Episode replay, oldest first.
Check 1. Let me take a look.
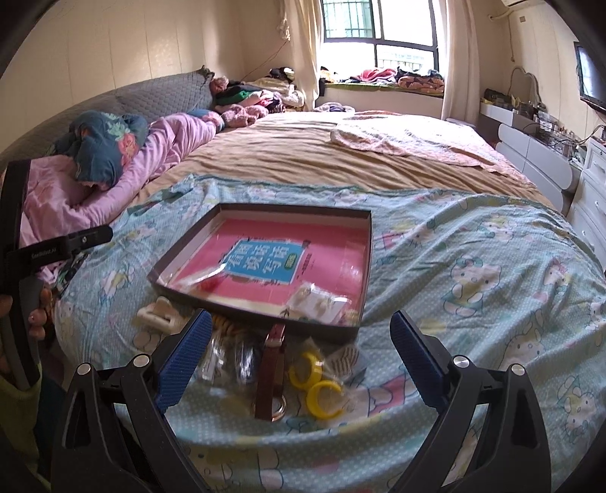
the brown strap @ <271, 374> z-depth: 18.2 cm
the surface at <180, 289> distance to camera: 28.1 cm
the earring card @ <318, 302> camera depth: 26.7 cm
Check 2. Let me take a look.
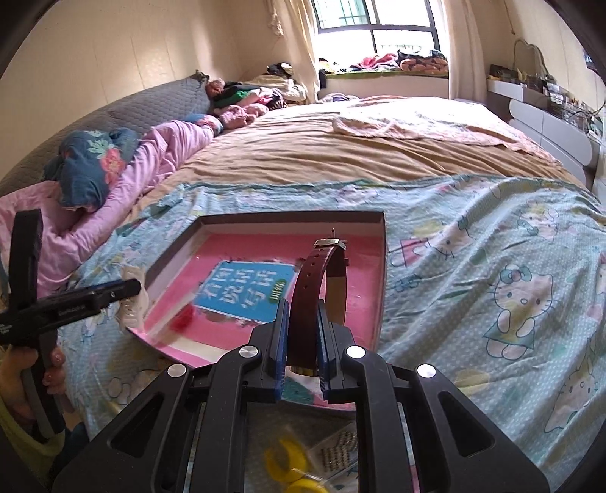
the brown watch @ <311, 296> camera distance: 10.8 cm
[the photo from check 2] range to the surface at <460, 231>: 24.2 cm
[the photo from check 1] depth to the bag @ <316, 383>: 18.5 cm
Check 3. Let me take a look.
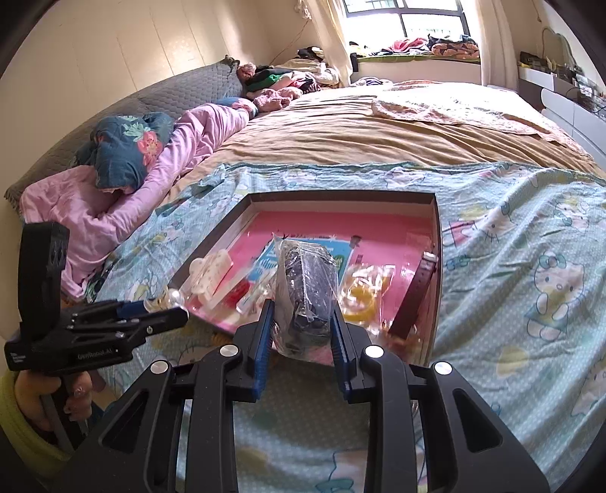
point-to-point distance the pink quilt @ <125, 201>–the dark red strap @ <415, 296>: 74.5 cm
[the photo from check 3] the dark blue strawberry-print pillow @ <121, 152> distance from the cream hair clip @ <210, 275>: 52.1 cm
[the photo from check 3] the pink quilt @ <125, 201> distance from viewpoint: 54.1 cm
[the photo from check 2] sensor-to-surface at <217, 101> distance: 175.5 cm
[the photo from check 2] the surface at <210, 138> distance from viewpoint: 114.6 cm
